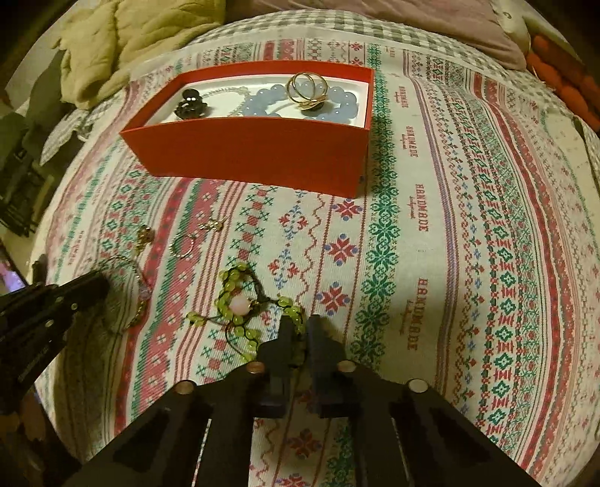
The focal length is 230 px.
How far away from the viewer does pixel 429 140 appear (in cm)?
15.4

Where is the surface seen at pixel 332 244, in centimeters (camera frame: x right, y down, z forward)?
(1.8, -1.1, 13.1)

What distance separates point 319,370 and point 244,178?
129 millimetres

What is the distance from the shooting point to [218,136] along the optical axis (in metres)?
0.114

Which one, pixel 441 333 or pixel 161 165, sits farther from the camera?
pixel 161 165

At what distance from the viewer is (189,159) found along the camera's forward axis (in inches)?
5.40

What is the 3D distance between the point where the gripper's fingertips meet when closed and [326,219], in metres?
0.065

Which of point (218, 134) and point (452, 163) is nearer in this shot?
point (218, 134)

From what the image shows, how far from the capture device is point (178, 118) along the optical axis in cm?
13.7

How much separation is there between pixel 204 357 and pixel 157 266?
0.071m

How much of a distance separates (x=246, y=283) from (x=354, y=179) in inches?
3.39

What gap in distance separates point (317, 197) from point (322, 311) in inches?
2.80

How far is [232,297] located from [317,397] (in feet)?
0.253

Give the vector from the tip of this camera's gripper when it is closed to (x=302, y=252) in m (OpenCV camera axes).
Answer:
(0.000, -0.043, 0.002)

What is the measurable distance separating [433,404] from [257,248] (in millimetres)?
118

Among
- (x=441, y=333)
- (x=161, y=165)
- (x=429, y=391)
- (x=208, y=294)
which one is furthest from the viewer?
(x=161, y=165)

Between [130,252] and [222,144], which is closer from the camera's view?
[222,144]

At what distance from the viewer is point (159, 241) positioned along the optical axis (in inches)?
5.64

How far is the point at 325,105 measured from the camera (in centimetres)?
12.7

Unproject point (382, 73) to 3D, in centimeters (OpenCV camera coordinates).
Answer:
(9.9, -22.9, 19.7)

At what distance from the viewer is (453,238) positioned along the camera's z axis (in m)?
0.122

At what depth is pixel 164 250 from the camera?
0.462 feet

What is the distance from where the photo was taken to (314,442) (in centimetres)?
9.4

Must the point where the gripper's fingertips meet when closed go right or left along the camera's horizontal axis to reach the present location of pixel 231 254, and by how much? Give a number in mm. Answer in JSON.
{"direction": "left", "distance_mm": 43}

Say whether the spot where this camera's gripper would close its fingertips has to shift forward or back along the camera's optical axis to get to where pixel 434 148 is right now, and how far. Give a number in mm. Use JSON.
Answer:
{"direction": "forward", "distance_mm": 22}

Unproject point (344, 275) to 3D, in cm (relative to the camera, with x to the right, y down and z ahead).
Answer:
(2.3, 0.7, 12.5)

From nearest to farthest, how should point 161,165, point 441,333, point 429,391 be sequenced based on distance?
point 429,391
point 441,333
point 161,165
